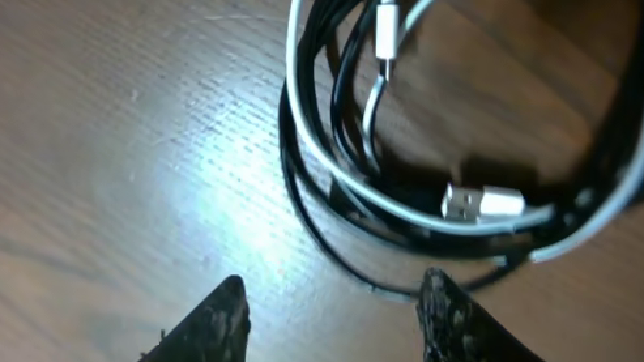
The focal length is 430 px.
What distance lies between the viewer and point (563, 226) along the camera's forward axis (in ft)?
0.511

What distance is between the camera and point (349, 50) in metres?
0.150

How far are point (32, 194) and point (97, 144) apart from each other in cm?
5.6

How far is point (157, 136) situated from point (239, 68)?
0.170 ft

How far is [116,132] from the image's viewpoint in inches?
7.48

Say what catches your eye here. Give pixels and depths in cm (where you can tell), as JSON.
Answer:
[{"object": "black cable", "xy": [327, 207]}, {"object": "white cable", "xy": [353, 182]}, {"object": "white USB plug", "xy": [482, 203], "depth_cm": 14.8}]

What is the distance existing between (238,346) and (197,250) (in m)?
0.119

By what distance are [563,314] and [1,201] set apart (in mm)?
278

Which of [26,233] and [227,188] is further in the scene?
[26,233]

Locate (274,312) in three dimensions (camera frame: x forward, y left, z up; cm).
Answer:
(21.3, 2.3, -6.5)

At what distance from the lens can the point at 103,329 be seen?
0.248 m

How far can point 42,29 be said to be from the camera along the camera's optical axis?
177 millimetres

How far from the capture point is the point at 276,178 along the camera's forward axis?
18.1 cm

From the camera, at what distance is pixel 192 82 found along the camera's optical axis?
0.172 meters

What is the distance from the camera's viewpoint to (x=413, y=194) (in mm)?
167

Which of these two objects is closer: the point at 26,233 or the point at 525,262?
the point at 525,262

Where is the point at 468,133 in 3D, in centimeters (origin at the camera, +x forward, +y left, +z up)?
(15.6, -5.4, 1.7)

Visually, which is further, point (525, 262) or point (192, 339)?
point (525, 262)
